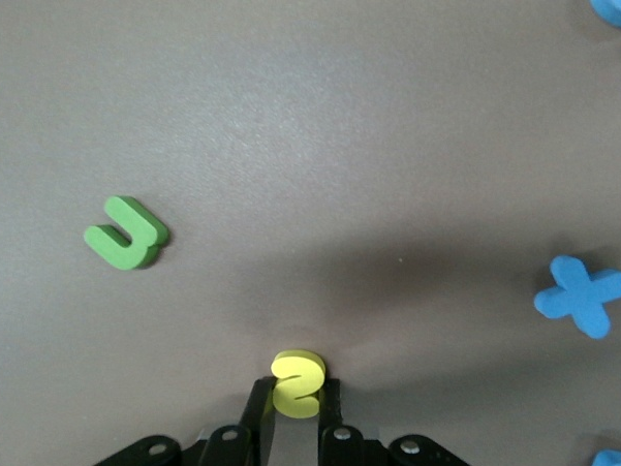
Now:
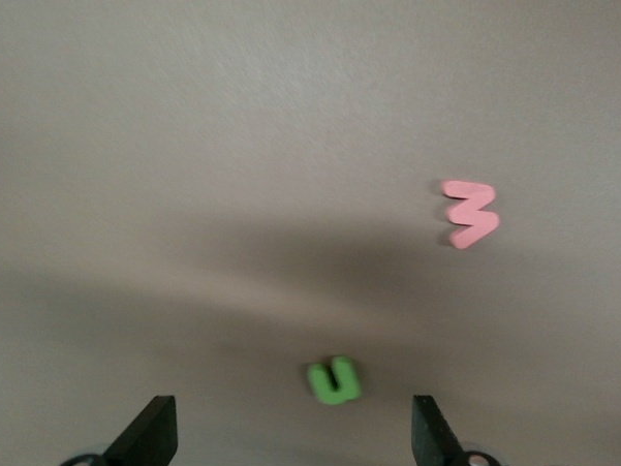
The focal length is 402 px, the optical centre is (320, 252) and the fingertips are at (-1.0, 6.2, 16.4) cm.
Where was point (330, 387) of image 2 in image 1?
[119, 242]
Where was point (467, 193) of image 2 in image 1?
out of view
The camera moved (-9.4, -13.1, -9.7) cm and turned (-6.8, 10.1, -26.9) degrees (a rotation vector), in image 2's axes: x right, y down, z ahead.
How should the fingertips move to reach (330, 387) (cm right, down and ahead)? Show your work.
Same point in image 1: (119, 242)
Lens distortion: small
With the camera's turn undone = (119, 242) rotated by (6.8, -10.1, 26.9) degrees = (60, 71)
Parallax in y = 71 − 387 = -316 px
Pixels from centre = 71 − 252 = -181 px
Depth = (focal length × move down − pixels from centre × move ahead) ÷ parallax = (402 × (-13.1) − (-181) × (-9.7)) ÷ (-316) = (-5266.2 − 1755.7) ÷ (-316) = -7021.9 ÷ (-316) = 22.2 cm
Right of the camera = (x − centre x) × depth ÷ focal length = (330 − 320) × 22.2 ÷ 402 = 0.6 cm
Down from the camera = (y − centre y) × depth ÷ focal length = (387 − 252) × 22.2 ÷ 402 = 7.5 cm
From the fingertips = (right, down, depth) − fingertips = (0.6, 7.5, 22.2) − (-1.0, 6.2, 16.4) = (1.6, 1.3, 5.8) cm
Between the fingers? no
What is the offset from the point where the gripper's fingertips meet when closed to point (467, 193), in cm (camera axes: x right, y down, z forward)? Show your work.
Same point in image 1: out of view, so can't triangulate
Estimated depth ≈ 20.0 cm
Right of the camera = (x − centre x) × depth ÷ focal length = (467 − 320) × 20.0 ÷ 402 = 7.3 cm
Down from the camera = (y − centre y) × depth ÷ focal length = (193 − 252) × 20.0 ÷ 402 = -2.9 cm
From the fingertips = (right, down, depth) − fingertips = (7.3, -2.9, 20.0) − (-1.0, 6.2, 16.4) = (8.3, -9.1, 3.6) cm
Between the fingers? no
